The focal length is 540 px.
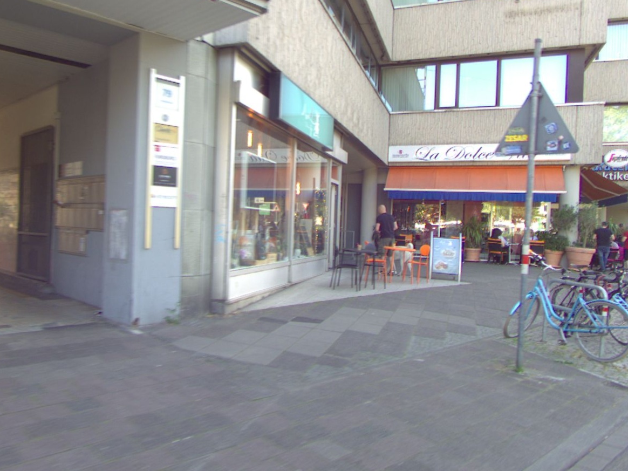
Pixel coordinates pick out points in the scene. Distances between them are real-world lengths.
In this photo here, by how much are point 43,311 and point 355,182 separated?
675 inches

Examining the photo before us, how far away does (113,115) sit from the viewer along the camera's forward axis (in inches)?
264

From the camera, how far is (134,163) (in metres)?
6.36

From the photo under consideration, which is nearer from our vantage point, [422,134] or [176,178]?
[176,178]

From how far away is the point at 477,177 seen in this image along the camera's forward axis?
20192mm

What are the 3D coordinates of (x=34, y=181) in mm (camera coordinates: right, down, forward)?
(-5084, -961, 9153)

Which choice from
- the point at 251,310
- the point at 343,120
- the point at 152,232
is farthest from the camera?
the point at 343,120

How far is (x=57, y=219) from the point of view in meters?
8.54

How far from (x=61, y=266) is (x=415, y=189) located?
14352mm

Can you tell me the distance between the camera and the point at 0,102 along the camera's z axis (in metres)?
10.5

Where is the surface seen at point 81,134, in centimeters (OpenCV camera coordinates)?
(-367, -155, 804)

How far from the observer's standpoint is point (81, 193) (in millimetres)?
7957

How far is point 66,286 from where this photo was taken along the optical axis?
835 centimetres

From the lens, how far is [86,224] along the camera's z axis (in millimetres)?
7809

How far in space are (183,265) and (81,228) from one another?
2250 millimetres

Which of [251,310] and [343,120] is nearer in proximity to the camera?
[251,310]

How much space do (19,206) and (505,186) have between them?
15758mm

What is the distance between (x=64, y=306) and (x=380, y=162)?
16078 millimetres

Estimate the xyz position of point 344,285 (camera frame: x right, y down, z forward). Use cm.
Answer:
(57, 94, 1078)

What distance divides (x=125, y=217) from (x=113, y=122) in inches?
49.6

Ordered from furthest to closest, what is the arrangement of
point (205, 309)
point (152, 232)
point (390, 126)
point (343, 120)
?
point (390, 126)
point (343, 120)
point (205, 309)
point (152, 232)

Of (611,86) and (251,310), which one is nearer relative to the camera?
(251,310)

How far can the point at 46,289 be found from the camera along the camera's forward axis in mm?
8528
